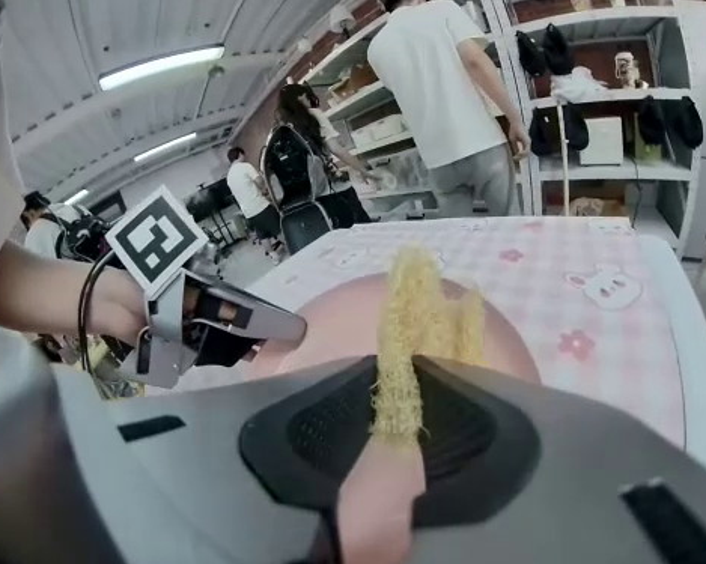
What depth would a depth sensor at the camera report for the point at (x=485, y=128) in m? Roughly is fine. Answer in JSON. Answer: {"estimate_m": 0.6}
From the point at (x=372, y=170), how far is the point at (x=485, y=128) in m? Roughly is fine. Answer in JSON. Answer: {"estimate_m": 1.4}
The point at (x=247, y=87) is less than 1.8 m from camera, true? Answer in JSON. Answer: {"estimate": false}
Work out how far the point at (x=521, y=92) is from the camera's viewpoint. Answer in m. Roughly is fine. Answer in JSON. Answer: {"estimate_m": 0.7}
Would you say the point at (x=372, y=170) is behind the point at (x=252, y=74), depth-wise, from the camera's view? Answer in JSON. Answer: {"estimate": false}
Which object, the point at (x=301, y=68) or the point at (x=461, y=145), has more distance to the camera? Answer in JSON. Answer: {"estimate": "point at (x=301, y=68)"}
